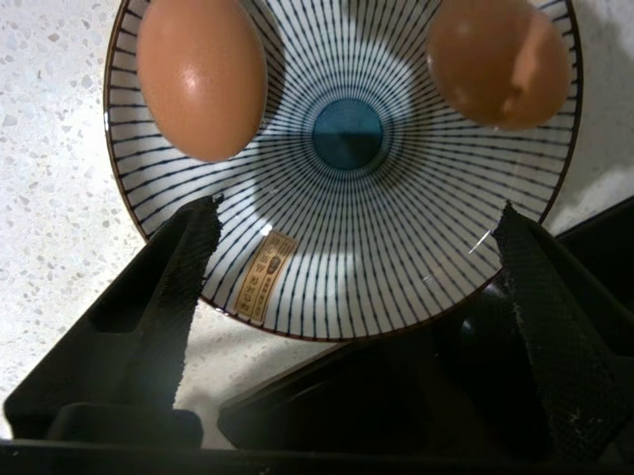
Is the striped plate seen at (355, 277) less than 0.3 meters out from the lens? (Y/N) Y
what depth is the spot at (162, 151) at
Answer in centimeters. About 16.1 centimeters from the camera.
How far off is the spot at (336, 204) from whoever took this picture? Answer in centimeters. It's about 19.1 centimeters away.
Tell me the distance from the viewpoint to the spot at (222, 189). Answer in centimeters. It's about 17.7 centimeters away.
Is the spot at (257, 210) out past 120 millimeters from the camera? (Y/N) Y
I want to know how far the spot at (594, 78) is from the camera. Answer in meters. 0.193 meters.
